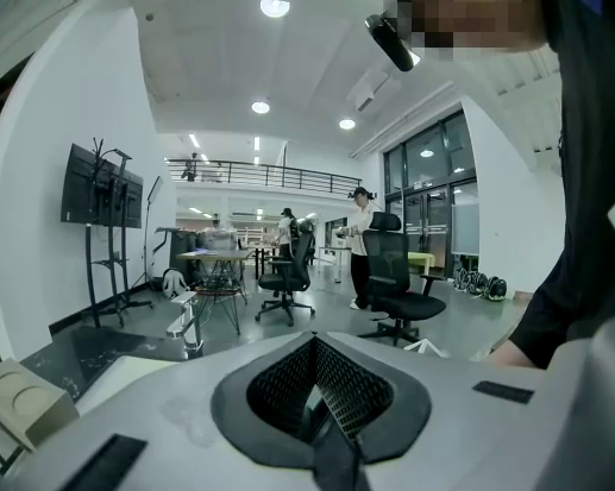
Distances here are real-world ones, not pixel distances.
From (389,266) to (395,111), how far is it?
18.510 feet

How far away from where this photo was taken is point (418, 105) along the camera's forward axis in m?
3.577

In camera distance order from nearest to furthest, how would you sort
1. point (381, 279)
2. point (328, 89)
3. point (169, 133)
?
1. point (381, 279)
2. point (328, 89)
3. point (169, 133)

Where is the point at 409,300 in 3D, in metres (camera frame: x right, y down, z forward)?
(0.790, 0.426, 1.244)

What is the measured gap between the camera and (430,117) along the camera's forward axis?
363.7 cm

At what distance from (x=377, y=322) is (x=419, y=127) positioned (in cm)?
550.0

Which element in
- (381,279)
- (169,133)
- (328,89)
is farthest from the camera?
(169,133)

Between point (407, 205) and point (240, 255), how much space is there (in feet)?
17.778

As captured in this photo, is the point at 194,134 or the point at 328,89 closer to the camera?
the point at 328,89

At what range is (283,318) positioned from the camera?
1.977 m

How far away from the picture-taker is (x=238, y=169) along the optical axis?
5.778m

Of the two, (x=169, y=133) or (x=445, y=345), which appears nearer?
(x=445, y=345)

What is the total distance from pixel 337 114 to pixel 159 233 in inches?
245.75

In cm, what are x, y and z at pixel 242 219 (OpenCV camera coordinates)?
(-255.7, -102.4, 675.3)

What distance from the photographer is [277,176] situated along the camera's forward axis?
20.577 ft

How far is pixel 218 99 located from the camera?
14.258 ft

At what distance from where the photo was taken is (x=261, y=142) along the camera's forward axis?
664.7 centimetres

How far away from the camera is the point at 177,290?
228.3 centimetres

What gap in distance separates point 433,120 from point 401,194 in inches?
96.37

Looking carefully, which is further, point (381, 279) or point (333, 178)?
point (333, 178)

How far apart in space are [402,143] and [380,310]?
620.9 cm

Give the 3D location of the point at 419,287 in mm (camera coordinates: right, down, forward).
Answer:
(2214, 831, 3166)

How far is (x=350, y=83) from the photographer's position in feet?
13.205
